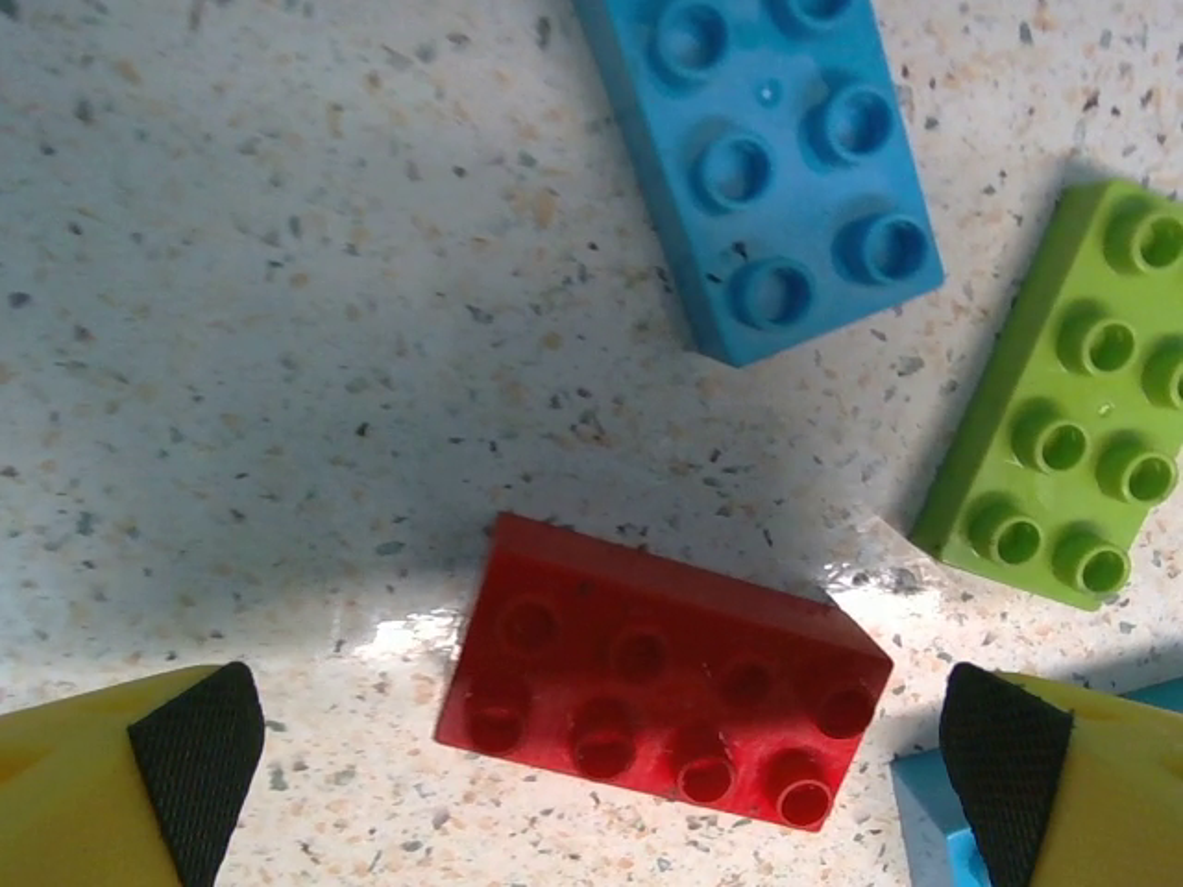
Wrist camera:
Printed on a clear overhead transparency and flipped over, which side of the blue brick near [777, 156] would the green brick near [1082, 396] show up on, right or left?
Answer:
left
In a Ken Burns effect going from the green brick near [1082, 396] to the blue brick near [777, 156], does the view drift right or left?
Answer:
left
